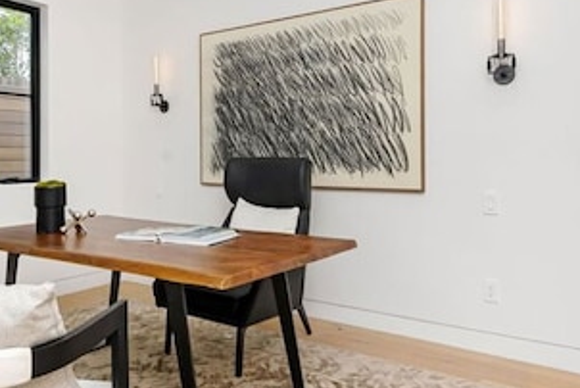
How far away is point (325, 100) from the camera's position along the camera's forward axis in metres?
3.31

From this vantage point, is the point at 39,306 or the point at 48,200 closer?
the point at 39,306

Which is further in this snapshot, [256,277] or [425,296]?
[425,296]

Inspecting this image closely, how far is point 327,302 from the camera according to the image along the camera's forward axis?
3463 millimetres

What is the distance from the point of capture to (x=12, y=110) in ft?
12.6

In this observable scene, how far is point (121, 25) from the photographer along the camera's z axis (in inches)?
175

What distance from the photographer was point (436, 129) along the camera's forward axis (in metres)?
2.99

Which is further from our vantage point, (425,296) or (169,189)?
(169,189)

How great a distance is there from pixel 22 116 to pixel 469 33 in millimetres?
3232

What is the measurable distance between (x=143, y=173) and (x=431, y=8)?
2.61 m

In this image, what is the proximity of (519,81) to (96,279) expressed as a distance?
3.46m

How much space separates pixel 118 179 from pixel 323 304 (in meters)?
2.14

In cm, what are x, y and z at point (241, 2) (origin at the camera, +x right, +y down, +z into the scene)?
(-36, -138, 369)

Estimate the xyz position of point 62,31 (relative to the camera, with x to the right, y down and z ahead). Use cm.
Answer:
(-180, -128, 397)

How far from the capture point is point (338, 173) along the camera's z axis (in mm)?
3325

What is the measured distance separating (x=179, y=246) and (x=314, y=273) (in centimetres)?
161

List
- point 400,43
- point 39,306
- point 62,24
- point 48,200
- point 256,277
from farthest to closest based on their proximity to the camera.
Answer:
point 62,24 > point 400,43 > point 48,200 > point 256,277 > point 39,306

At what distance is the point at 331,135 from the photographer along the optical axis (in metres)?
3.32

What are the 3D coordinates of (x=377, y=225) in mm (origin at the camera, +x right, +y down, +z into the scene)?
(519, 183, 3240)

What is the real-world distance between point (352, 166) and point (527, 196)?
3.23ft

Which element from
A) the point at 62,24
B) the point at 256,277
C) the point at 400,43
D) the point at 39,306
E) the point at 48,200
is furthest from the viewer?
the point at 62,24

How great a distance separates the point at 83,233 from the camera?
7.83 feet

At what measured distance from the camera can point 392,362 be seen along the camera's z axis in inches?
110
